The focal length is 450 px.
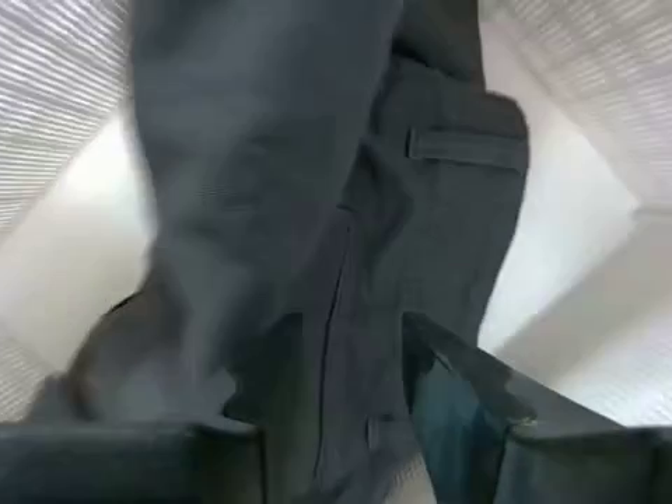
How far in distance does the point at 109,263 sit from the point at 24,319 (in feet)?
0.224

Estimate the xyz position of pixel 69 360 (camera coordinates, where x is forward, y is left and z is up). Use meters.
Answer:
(0.277, 0.169, -0.069)

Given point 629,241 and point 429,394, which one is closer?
point 429,394

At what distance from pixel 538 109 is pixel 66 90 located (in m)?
0.246

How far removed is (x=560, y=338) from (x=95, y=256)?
27.3 cm

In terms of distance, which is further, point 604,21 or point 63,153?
point 63,153

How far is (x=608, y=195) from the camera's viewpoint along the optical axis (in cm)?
26.1

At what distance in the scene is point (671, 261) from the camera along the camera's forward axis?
228mm

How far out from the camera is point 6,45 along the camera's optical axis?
168mm

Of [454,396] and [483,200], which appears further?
[483,200]

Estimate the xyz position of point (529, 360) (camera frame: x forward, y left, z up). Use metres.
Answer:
(0.258, -0.109, -0.061)

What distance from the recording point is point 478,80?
0.776 ft

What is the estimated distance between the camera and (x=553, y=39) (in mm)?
221

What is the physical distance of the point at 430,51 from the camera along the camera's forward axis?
0.212 m

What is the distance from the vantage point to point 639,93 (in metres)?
0.203

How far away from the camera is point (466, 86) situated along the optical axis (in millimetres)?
226

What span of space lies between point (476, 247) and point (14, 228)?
0.878 ft
